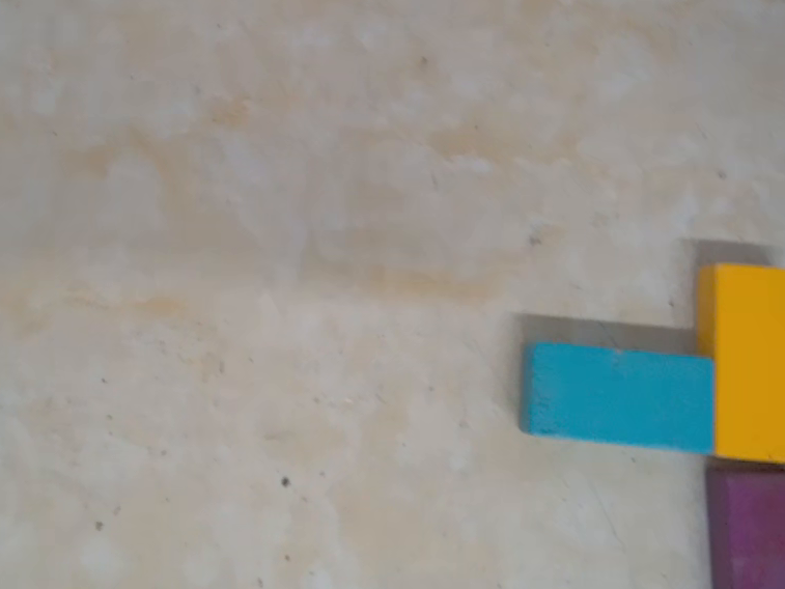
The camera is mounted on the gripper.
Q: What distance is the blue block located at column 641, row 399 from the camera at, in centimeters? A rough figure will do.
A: 23 centimeters.
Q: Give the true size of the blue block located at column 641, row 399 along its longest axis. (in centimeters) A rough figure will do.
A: 6 centimeters.
